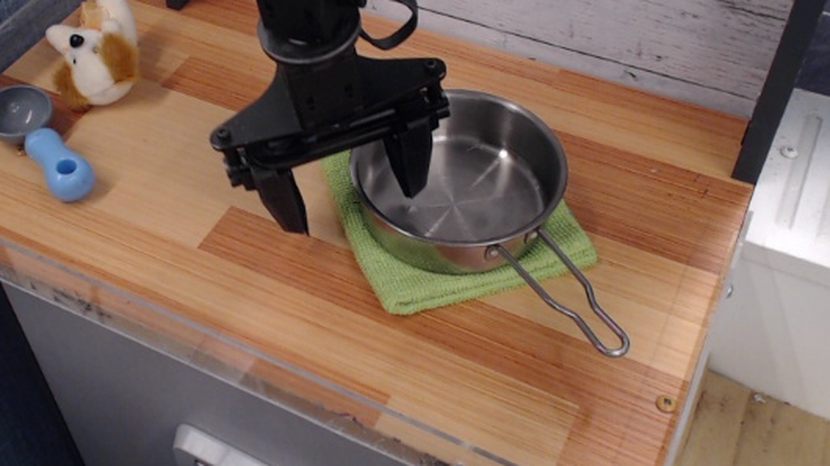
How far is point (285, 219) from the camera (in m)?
0.425
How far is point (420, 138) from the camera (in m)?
0.412
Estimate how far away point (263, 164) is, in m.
0.401
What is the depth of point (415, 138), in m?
0.411
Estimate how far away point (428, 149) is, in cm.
41.9
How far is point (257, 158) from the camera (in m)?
0.403
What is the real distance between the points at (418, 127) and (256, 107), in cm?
7.0
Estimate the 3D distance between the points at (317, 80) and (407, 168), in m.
0.074
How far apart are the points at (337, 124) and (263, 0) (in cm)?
6.6
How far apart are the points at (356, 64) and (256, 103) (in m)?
0.054
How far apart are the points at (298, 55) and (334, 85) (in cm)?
2.8
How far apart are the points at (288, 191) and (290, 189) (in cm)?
0.1
